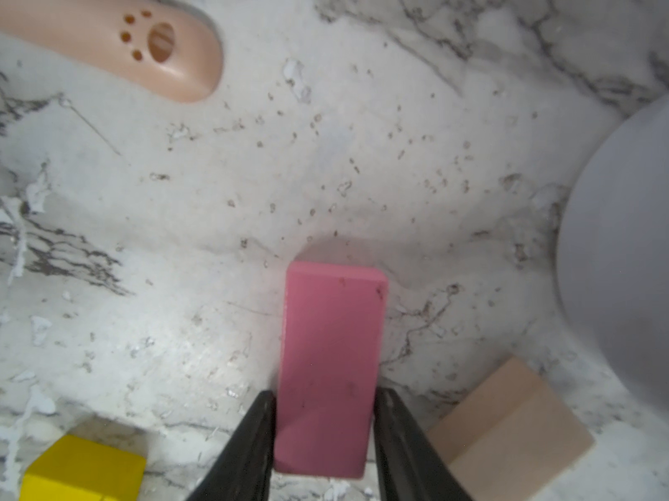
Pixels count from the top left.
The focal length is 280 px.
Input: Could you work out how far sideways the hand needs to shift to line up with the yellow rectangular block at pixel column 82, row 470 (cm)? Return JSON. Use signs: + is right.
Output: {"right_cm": -7.7}
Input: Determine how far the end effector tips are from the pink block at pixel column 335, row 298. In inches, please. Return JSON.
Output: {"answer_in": 1.7}
